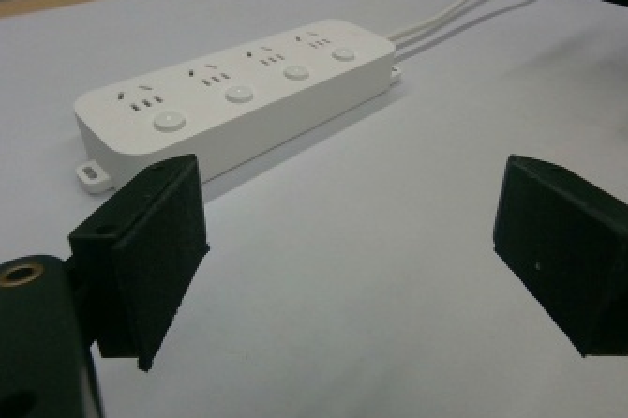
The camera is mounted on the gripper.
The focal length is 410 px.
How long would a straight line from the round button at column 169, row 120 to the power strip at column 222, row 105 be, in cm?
~2.9 cm
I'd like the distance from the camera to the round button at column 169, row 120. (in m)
~0.198 m
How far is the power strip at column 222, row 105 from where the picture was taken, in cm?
~21.4 cm
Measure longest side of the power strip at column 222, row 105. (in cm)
~19.7 cm
